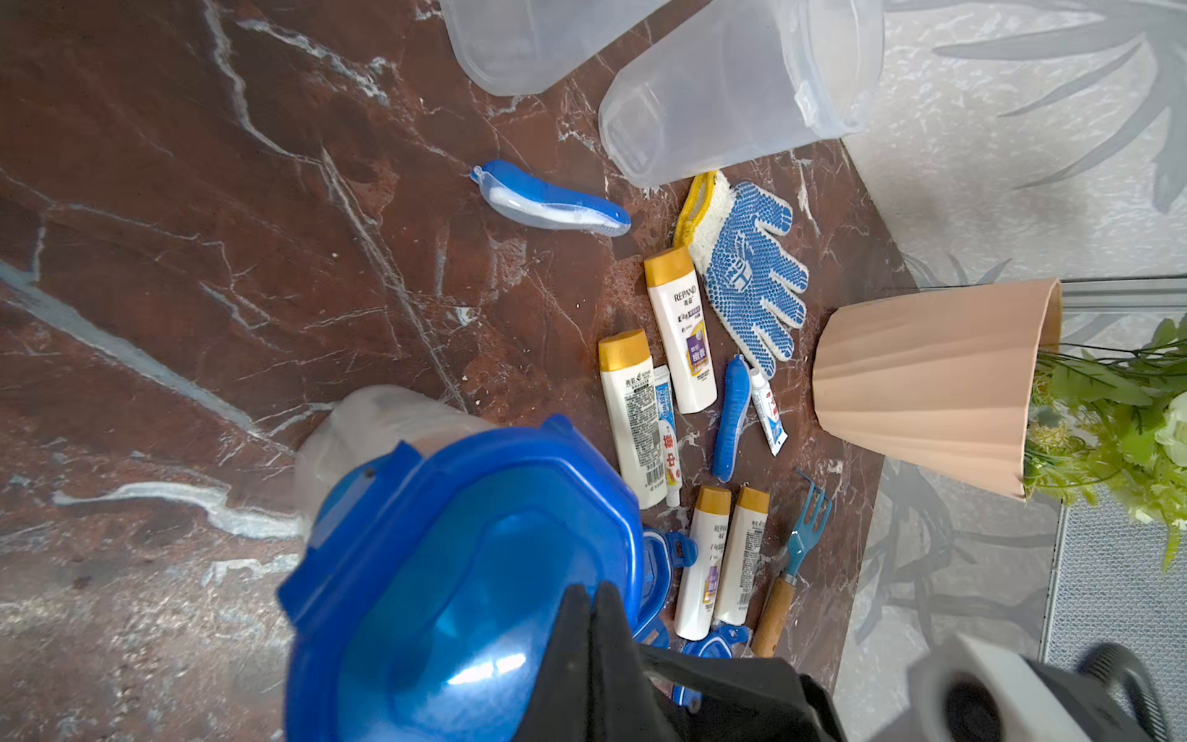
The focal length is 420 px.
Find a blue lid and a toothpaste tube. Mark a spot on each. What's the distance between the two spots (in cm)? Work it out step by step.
Blue lid: pixel (439, 655), depth ≈ 9.1 cm
Toothpaste tube: pixel (674, 446), depth ≈ 33.2 cm
Difference across the image ≈ 10.0 cm
Depth difference = 33.2 - 9.1 = 24.1 cm
Total distance = √(difference across the image² + depth difference²) = √(10.0² + 24.1²) = 26.1 cm
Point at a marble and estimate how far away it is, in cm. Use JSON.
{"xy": [257, 251], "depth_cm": 17.4}
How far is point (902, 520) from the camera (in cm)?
70.6
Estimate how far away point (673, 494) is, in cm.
33.4
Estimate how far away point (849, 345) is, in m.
0.460
